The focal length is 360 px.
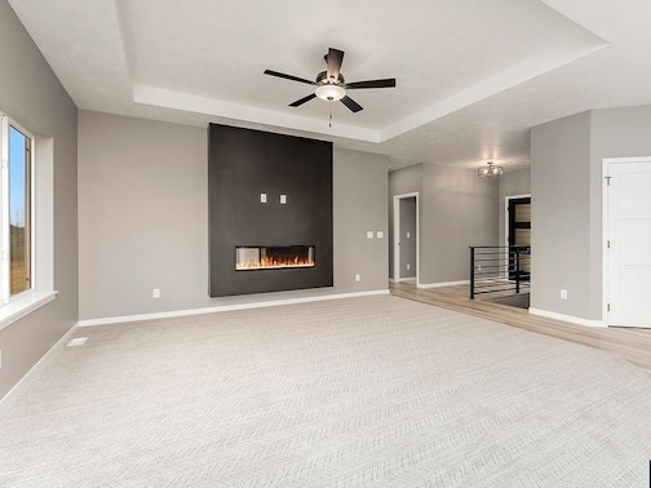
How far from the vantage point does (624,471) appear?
5.38ft

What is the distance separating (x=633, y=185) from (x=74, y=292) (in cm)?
698

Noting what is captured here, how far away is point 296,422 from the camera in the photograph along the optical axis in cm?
223

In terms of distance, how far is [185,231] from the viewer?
5306mm

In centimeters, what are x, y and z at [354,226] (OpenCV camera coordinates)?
(56, -33, 671)

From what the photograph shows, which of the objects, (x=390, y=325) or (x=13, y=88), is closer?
(x=13, y=88)

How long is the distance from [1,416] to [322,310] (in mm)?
3592

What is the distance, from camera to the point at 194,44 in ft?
11.5

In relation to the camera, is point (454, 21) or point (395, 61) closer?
point (454, 21)

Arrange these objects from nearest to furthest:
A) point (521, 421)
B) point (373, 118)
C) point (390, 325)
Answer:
point (521, 421) < point (390, 325) < point (373, 118)

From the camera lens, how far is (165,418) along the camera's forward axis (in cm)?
234

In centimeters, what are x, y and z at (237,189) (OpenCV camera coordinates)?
(-125, -79, 526)

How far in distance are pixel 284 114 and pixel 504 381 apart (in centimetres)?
445

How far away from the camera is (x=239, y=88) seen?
14.8ft

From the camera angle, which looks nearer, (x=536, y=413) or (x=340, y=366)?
(x=536, y=413)

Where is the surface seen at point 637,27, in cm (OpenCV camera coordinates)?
(239, -166, 255)

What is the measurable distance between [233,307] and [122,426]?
3.33 metres

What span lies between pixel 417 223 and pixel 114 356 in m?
6.11

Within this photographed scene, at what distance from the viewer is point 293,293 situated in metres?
6.12

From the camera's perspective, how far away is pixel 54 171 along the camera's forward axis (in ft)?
12.7

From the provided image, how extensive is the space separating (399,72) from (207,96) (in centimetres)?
251

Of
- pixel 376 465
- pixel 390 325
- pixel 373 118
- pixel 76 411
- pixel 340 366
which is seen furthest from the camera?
pixel 373 118

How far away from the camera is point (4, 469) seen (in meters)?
1.91
